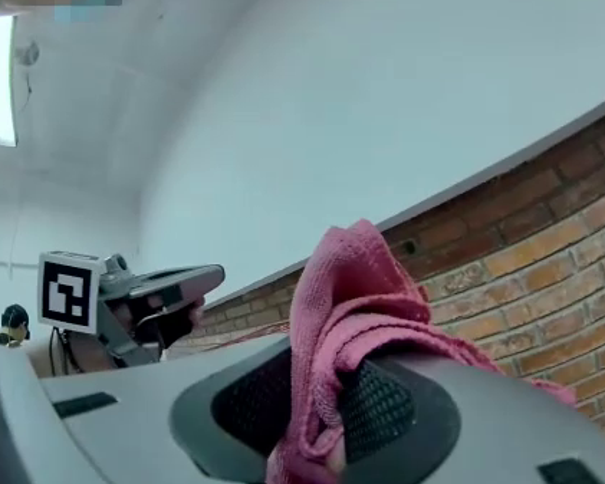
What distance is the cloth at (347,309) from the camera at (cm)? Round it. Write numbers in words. ten centimetres
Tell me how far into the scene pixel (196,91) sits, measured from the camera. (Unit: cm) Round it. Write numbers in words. one hundred twenty-seven centimetres
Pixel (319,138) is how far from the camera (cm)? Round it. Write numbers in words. fifty-two centimetres
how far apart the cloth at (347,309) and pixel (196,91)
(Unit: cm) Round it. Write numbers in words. one hundred seventy-eight centimetres
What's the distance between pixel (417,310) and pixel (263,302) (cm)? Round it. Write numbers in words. eighty-two centimetres
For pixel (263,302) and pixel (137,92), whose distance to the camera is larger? pixel (137,92)
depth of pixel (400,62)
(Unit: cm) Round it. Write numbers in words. thirty-seven centimetres
